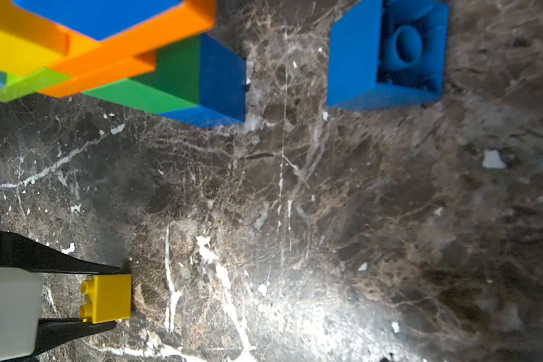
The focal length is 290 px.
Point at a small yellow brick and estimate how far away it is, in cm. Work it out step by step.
Location: (106, 299)
Edge pixels: (104, 275), (106, 321)
Size in pixels = √((106 - 104)² + (321 - 275)²) = 46 px
Real size ≈ 3.2 cm
Distance = focal length × real size / size in pixels = 290 × 3.2 / 46 = 20.2 cm
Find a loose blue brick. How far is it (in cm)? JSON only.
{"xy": [384, 46], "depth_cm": 10.7}
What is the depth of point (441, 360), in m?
0.12
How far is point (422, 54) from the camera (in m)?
0.11
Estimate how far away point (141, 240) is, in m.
0.22
